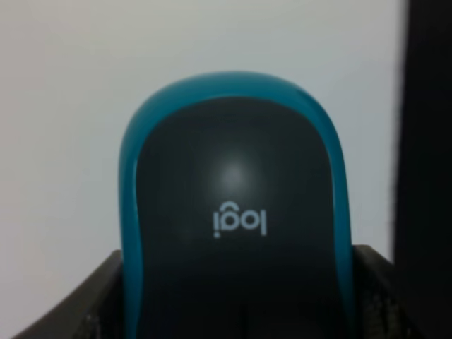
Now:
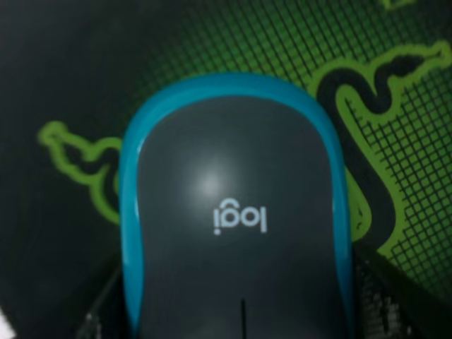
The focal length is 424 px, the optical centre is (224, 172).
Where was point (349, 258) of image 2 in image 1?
on the gripper
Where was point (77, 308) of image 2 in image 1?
on the gripper
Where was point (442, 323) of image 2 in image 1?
on the gripper
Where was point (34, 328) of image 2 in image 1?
on the gripper
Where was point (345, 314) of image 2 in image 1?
on the gripper
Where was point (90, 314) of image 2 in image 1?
on the gripper
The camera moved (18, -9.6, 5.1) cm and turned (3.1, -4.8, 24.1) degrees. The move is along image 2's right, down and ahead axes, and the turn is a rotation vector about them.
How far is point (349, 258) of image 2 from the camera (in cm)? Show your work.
Match in image 1: it moves with the camera, so can't triangulate
Estimated depth ≈ 10.3 cm
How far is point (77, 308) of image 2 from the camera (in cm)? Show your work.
Match in image 1: it moves with the camera, so can't triangulate
Estimated depth ≈ 8.7 cm
